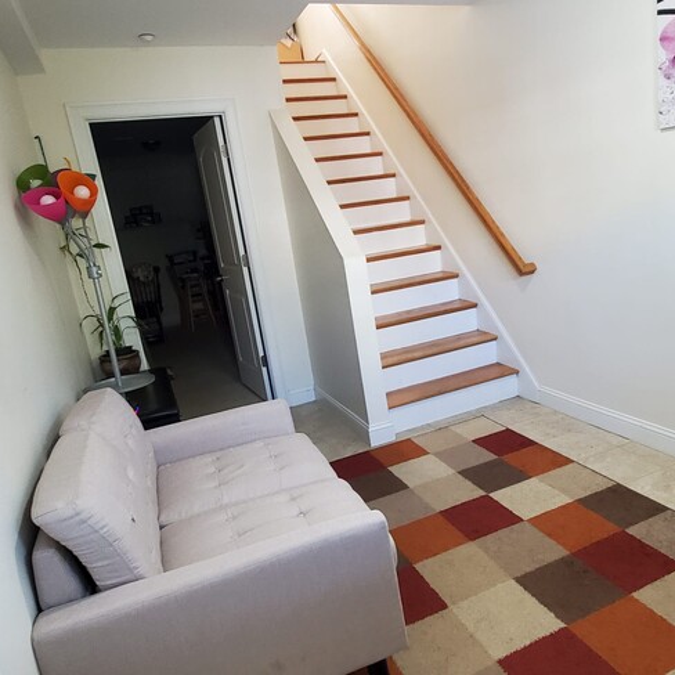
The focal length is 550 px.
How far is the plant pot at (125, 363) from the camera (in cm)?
324.8
